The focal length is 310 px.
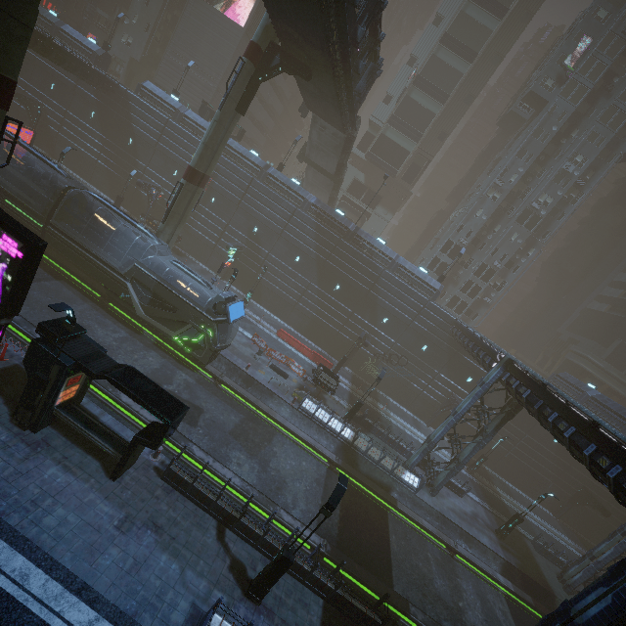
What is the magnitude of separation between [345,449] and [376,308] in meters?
17.2

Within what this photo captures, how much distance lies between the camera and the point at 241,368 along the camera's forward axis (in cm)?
2381

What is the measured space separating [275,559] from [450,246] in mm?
45486

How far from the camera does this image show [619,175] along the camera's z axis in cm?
7069

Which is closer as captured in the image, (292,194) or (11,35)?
(11,35)

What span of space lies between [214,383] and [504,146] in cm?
5854

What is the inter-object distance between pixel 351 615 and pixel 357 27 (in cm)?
2896

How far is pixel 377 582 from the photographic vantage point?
50.6 ft

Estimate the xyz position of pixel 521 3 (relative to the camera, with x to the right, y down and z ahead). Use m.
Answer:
(29.34, -43.49, 43.97)

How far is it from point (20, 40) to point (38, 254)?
711 cm

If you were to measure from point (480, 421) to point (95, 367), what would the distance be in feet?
77.6

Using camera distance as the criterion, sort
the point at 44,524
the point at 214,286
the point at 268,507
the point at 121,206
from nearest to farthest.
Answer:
the point at 44,524, the point at 268,507, the point at 214,286, the point at 121,206

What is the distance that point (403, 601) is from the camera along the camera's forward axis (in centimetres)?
1543

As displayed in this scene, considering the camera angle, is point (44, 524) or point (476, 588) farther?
point (476, 588)

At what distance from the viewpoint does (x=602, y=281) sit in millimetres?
52719

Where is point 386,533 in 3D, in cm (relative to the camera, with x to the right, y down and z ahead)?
(466, 1391, 1973)

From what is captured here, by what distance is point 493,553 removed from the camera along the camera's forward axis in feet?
75.6

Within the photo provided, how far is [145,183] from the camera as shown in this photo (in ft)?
113

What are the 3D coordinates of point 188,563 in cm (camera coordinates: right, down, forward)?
(-443, 890, 1111)

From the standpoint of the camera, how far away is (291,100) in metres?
57.0

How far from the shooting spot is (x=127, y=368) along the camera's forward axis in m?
11.9

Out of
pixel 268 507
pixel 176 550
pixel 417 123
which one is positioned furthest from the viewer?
pixel 417 123

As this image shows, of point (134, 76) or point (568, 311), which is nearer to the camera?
point (134, 76)
